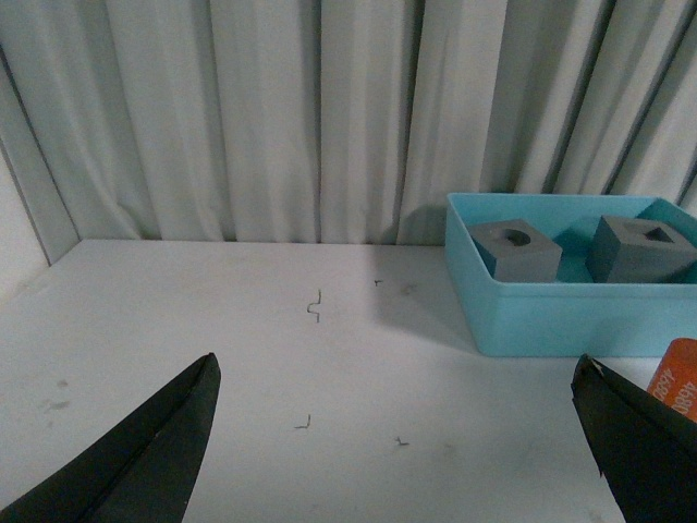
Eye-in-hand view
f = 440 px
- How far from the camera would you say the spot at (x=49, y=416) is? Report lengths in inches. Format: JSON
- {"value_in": 16.0}
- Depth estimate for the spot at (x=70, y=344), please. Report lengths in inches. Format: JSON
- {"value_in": 19.4}
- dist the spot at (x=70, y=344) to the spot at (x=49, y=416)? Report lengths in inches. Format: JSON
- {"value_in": 4.2}
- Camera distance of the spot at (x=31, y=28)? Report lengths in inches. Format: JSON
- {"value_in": 20.0}
